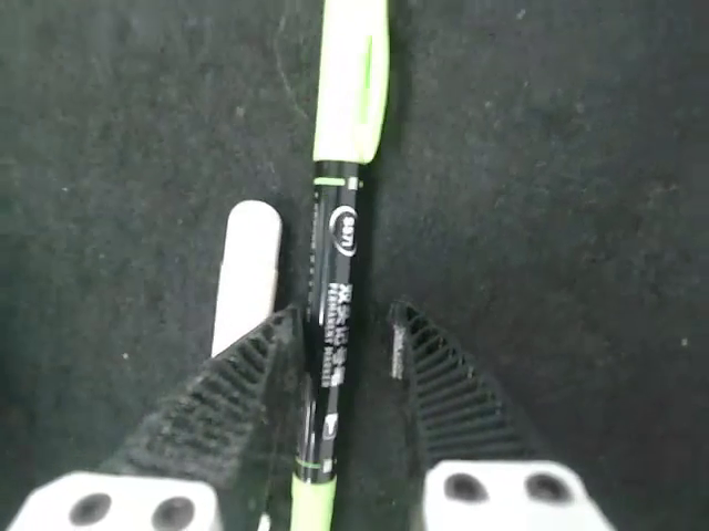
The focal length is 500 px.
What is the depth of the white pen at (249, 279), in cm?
11.9
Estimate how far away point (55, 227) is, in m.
0.125
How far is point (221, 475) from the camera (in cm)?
8.2
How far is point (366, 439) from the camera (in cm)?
12.8
